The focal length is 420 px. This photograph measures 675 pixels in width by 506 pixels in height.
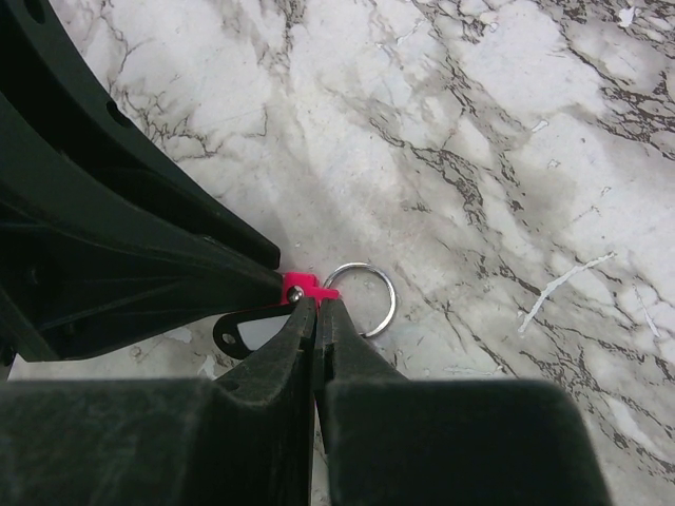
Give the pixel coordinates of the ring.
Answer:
[360,266]

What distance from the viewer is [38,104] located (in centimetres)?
10.6

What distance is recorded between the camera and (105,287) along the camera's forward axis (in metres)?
0.13

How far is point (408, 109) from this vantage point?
0.18 metres

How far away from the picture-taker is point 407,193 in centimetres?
17.1

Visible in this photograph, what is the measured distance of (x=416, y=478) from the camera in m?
0.03

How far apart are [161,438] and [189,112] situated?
210mm

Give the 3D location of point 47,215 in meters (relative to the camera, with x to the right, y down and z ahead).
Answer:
(-0.065, -0.009, 0.092)

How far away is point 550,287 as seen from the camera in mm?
148

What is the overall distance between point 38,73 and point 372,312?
4.96 inches

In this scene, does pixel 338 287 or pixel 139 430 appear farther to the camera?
pixel 338 287

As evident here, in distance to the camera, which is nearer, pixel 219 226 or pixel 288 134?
pixel 219 226

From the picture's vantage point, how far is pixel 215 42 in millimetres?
219

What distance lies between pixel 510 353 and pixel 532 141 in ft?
0.27

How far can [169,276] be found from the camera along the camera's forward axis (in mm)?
136

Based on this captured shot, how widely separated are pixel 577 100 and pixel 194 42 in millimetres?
191

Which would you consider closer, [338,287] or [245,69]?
[338,287]

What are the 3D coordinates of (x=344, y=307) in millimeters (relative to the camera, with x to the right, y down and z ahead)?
(2, 16, 131)
